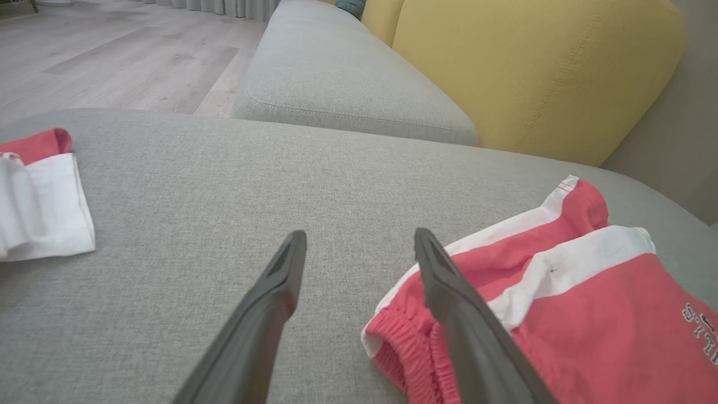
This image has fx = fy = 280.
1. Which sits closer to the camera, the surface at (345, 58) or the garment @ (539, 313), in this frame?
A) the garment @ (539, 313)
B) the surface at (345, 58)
A)
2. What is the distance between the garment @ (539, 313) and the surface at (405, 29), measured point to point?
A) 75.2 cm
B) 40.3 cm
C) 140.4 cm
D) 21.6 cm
C)
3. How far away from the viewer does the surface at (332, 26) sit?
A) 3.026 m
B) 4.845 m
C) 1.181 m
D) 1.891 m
C)
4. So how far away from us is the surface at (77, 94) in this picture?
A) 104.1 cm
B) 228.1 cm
A)
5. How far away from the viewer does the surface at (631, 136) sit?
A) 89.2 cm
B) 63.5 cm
B)
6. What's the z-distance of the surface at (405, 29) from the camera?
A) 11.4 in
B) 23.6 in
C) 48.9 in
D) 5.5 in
C)
